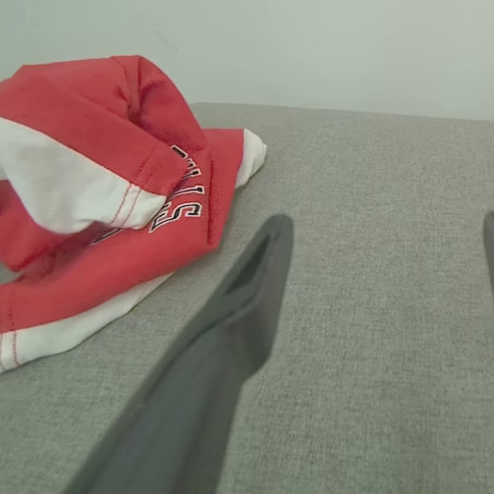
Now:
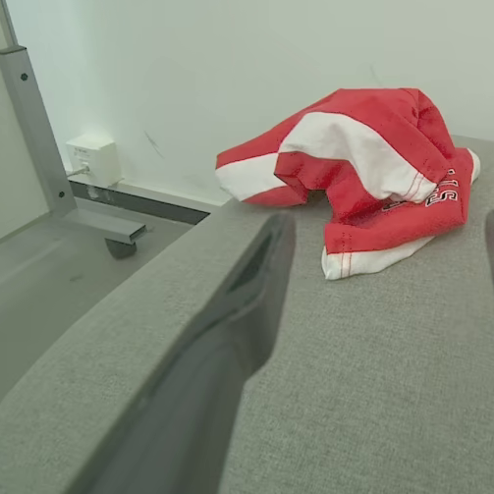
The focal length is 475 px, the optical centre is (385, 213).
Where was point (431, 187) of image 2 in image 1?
[157, 202]
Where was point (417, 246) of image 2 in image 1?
[139, 295]
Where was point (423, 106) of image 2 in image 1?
[148, 80]
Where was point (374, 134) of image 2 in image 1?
[40, 136]
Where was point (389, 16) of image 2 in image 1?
out of view
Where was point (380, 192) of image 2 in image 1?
[71, 223]
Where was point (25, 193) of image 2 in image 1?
out of view
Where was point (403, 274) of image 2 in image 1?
[109, 347]
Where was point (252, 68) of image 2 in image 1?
[3, 39]
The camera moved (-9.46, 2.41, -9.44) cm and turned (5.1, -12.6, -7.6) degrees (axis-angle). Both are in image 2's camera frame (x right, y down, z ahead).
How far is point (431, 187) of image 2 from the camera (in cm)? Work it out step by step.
In image 1: (157, 202)
Lens distortion: small
With the camera's turn undone = (157, 202) rotated by (-5.1, 12.6, 7.6) degrees = (275, 222)
Shift in x = 275 - 431 = -156 px
Pixels from centre = 275 - 385 = -110 px
Depth = (focal length · move right - pixels from centre · move ahead) / shift = (475 · (-9.46) - (-110) · (-9.44)) / (-156) = (-4493.5 - 1038.4) / (-156) = -5531.9 / (-156) = 35.5 cm
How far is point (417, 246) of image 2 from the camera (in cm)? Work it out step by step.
In image 1: (139, 295)
Lens distortion: small
With the camera's turn undone = (139, 295) rotated by (-5.1, 12.6, 7.6) degrees = (246, 306)
Shift in x = 246 - 417 = -171 px
Pixels from centre = 246 - 385 = -139 px
Depth = (focal length · move right - pixels from centre · move ahead) / shift = (475 · (-9.46) - (-139) · (-9.44)) / (-171) = (-4493.5 - 1312.16) / (-171) = -5805.66 / (-171) = 34.0 cm
